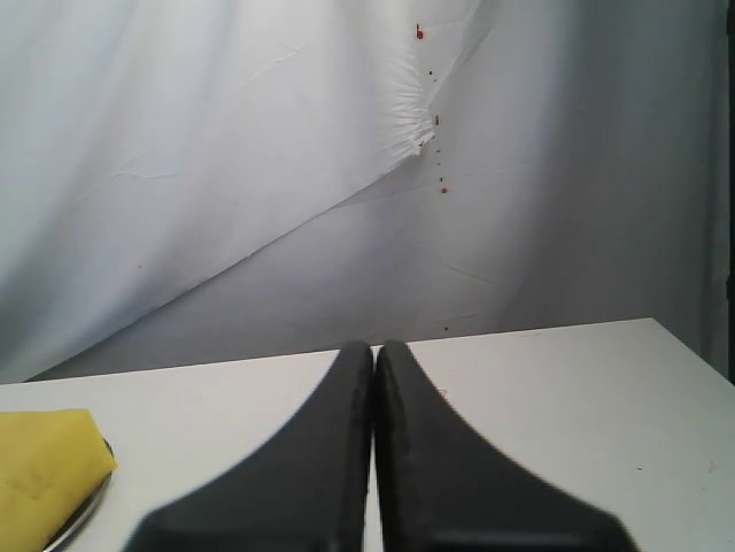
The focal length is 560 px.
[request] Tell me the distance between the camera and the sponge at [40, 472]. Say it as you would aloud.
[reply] forty-five centimetres
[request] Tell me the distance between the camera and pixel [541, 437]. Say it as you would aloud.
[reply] fifty-two centimetres
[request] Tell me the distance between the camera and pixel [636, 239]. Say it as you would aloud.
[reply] ninety centimetres
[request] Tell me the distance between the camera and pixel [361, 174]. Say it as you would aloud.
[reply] eighty-four centimetres
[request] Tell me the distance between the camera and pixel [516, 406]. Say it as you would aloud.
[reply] fifty-seven centimetres
